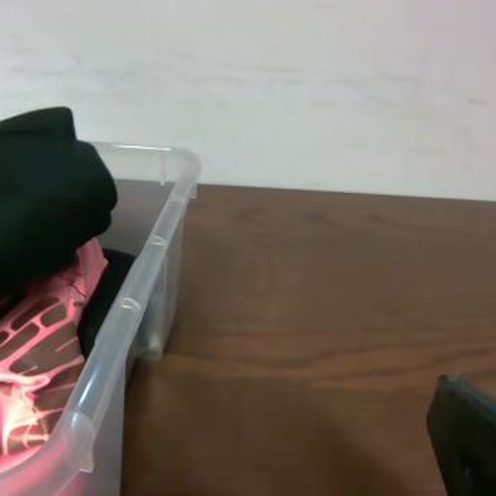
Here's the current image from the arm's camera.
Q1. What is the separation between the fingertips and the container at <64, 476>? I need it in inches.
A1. About 2.5in

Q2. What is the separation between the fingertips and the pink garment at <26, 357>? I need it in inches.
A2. About 5.8in

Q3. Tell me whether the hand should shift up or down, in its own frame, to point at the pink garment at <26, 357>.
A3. Down

